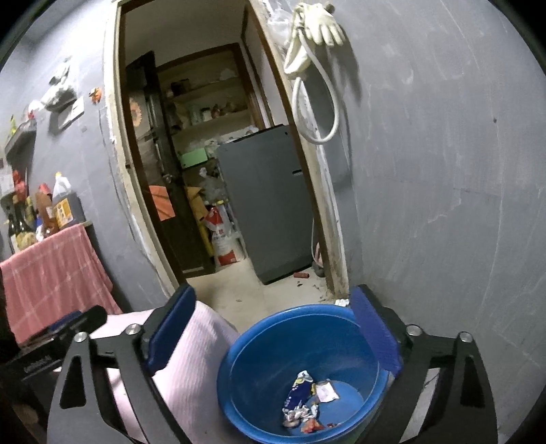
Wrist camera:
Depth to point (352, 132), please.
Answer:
I'd say 64.3 cm.
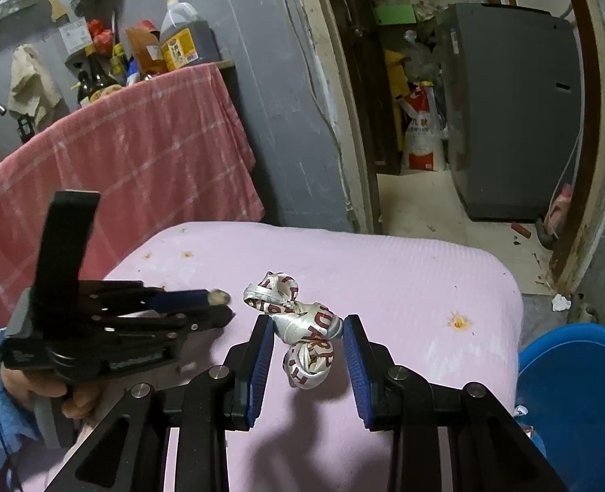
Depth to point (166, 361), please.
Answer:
I'd say 12.8 cm.
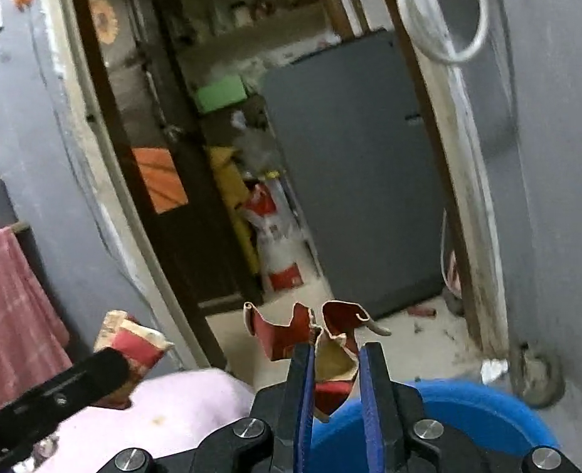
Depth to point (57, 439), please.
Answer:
I'd say 32.0 cm.
